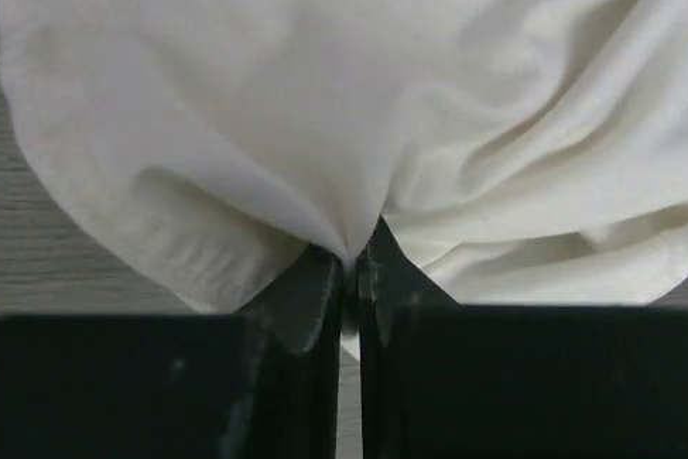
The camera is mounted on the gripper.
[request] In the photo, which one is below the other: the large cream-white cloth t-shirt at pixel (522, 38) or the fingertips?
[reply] The fingertips
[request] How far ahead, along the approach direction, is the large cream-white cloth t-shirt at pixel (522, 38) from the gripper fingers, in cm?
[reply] ~3.0 centimetres
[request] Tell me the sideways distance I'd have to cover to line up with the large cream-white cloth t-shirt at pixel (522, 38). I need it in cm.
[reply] Right by 4.2 centimetres
